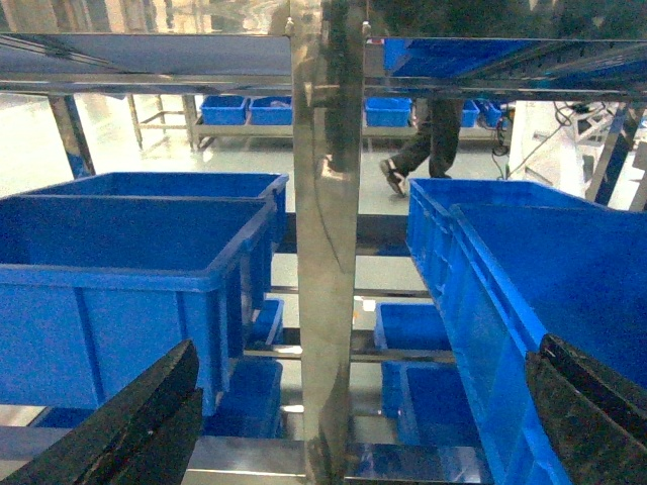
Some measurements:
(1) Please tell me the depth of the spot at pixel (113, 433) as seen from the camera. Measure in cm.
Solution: 7cm
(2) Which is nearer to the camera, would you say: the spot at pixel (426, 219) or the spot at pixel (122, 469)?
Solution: the spot at pixel (122, 469)
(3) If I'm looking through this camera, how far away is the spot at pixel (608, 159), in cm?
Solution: 96cm
